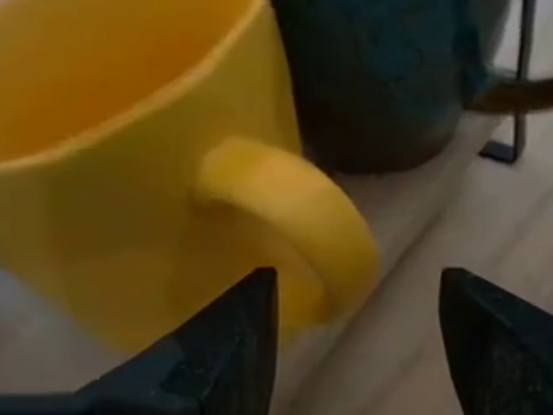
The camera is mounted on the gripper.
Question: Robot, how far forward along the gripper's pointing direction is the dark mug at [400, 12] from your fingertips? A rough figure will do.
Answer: 5cm along the approach axis.

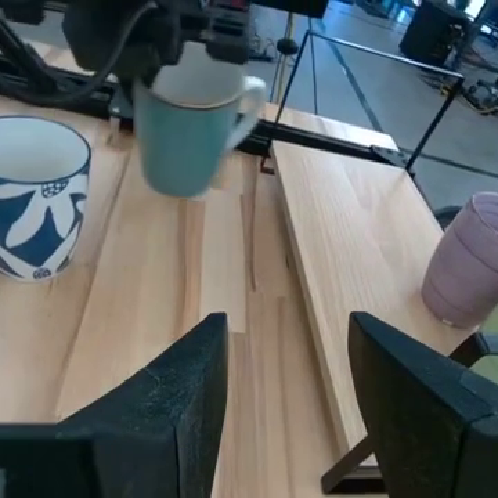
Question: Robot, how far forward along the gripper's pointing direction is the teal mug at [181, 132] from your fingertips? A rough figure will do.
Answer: 28cm along the approach axis.

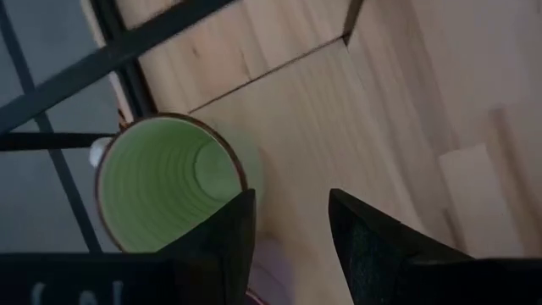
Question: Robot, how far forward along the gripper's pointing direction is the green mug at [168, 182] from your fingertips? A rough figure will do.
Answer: 9cm along the approach axis.

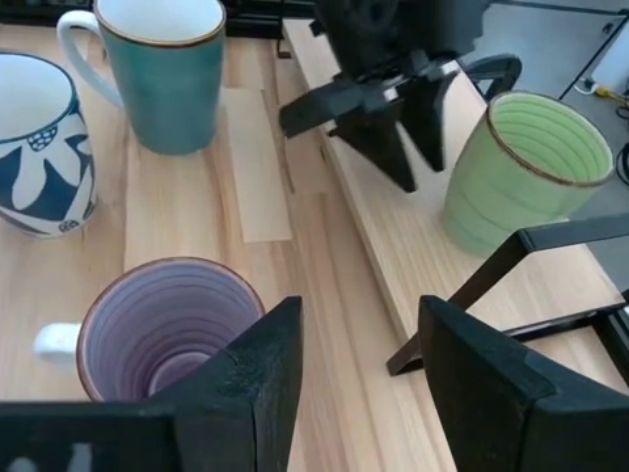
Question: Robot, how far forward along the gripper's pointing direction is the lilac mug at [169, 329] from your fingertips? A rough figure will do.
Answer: 13cm along the approach axis.

